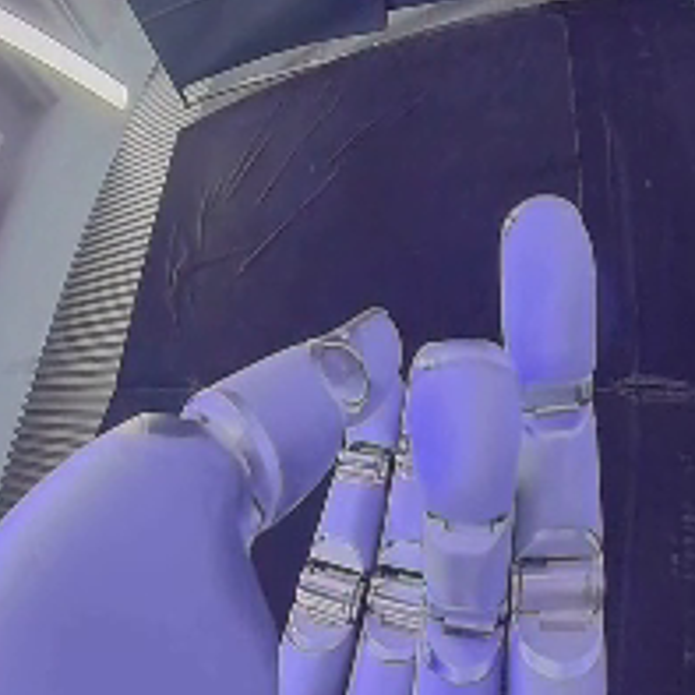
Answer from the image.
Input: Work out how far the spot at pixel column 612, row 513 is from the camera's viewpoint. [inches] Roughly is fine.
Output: about 26 inches
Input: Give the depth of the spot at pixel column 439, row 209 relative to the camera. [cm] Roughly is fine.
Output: about 94 centimetres
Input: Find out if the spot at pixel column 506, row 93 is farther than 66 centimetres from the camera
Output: yes
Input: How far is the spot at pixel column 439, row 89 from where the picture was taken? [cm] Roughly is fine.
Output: about 109 centimetres
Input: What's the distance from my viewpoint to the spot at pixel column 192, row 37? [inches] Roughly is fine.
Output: about 50 inches
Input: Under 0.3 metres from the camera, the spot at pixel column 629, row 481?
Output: no
